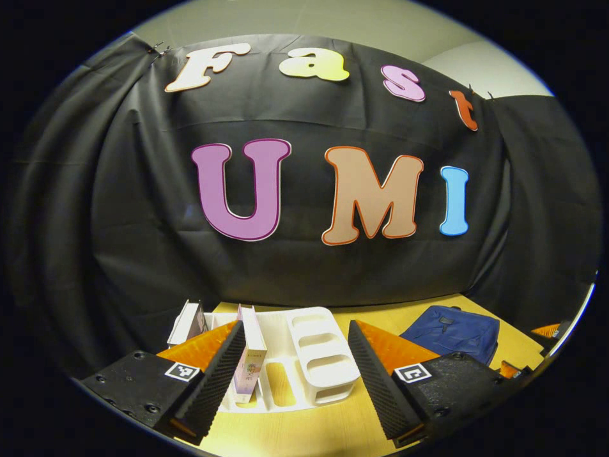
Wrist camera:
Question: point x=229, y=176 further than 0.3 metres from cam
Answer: Yes.

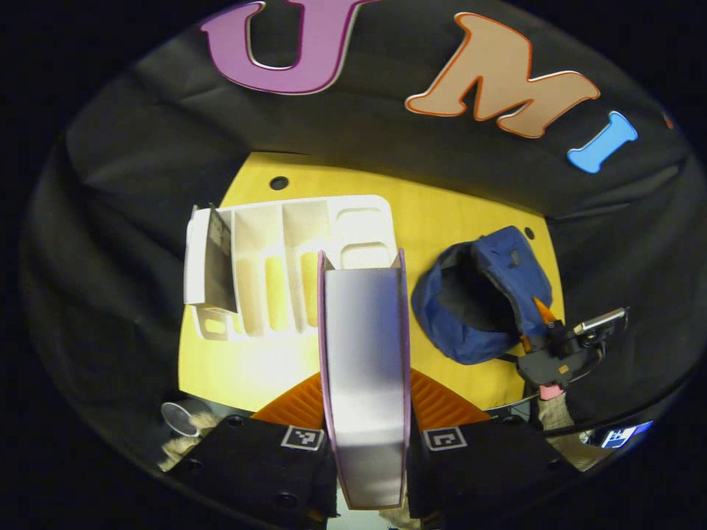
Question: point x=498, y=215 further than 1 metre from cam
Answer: No.

